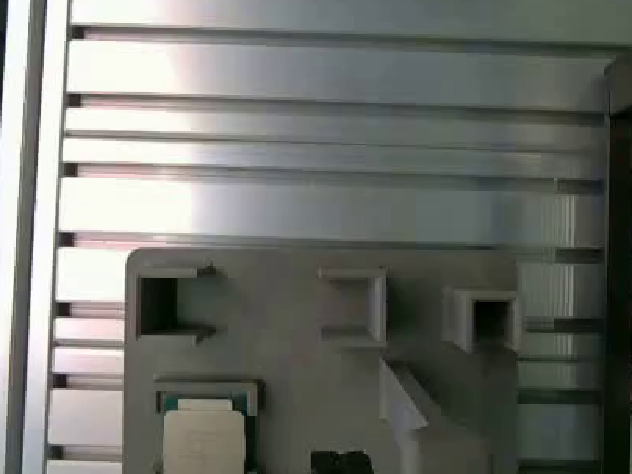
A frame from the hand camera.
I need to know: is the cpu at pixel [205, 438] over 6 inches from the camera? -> Yes
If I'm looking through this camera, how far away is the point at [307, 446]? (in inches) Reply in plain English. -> The range from the camera to the point at [307, 446] is 13.5 inches.
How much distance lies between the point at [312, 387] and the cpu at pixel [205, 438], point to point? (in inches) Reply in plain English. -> Taking depth into account, the point at [312, 387] and the cpu at pixel [205, 438] are 2.5 inches apart.
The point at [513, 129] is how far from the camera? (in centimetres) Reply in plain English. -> Relative to the camera, the point at [513, 129] sits at a depth of 35.2 centimetres.
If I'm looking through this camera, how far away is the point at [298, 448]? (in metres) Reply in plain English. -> The point at [298, 448] sits 0.344 metres from the camera.
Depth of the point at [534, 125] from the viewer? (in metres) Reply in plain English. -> From the viewpoint of this photo, the point at [534, 125] is 0.352 metres away.
